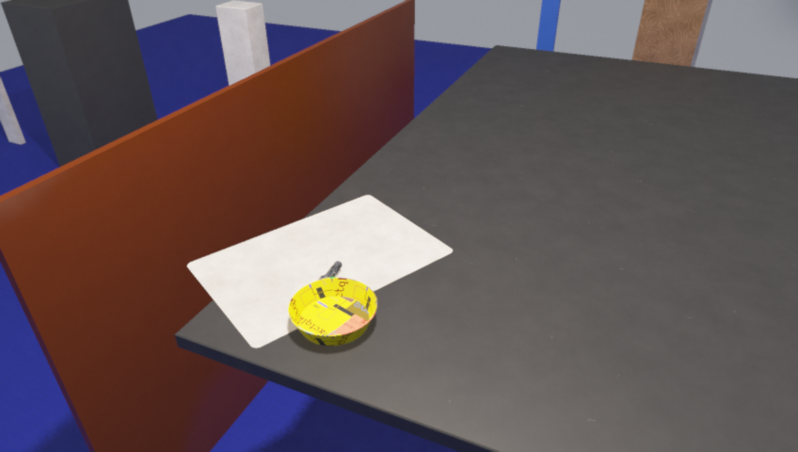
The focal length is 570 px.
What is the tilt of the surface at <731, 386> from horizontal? Approx. 0°
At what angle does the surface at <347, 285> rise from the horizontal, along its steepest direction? Approx. 67°
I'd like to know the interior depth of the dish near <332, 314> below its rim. Approx. 3.0 centimetres
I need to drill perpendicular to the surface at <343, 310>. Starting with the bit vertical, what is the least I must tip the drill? Approx. 0°
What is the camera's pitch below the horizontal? Approx. 33°
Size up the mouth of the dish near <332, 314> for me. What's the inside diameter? Approx. 13.7 centimetres
